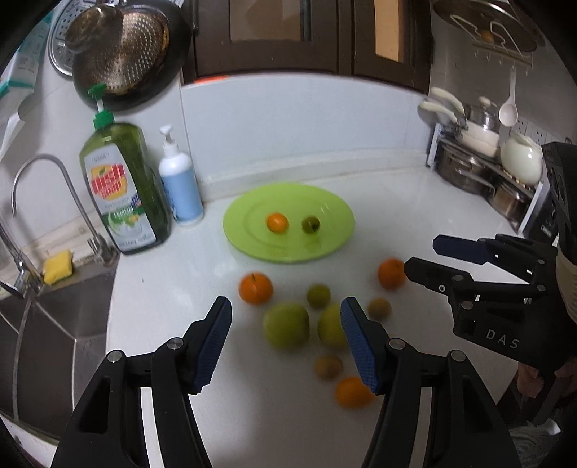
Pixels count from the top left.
What's the camera-distance offset of the counter @ [396, 201] beyond the spot at pixel [287, 268], in centimetres? Roughly is fine. Leave out the unit.
Answer: 14
depth of the apple @ [286, 325]
[centimetres] Roughly is fine. Leave out the unit.
Answer: 20
Tell me how much more distant the spot at pixel [436, 129] is than the spot at pixel [389, 285]. [centimetres] Roughly is fine. Leave out the unit.
Answer: 26
Please compare the spot at pixel [332, 373] and the spot at pixel [366, 396] and say which is nearer to the camera.
Answer: spot at pixel [366, 396]
The spot at pixel [294, 321] — depth, in centimetres? Roughly is fine. Leave out the unit.
Answer: 20
Could you check if the spot at pixel [425, 162] is closer to the camera than 100 cm? (Y/N)
Answer: Y
